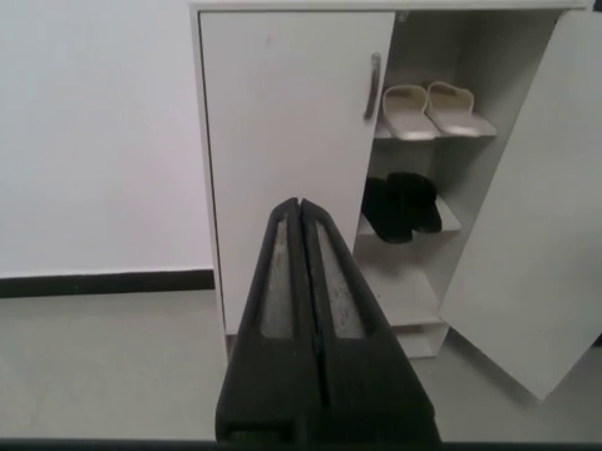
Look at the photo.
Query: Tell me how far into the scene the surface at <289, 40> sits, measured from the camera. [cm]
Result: Around 51.5 cm.
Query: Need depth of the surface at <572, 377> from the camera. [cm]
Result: Around 101.9 cm.
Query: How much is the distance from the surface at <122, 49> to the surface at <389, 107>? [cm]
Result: Around 49.5 cm.
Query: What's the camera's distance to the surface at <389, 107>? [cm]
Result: Around 73.0 cm.
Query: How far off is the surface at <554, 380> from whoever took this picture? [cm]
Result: Around 74.4 cm.
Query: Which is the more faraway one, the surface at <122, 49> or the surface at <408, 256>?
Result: The surface at <408, 256>.
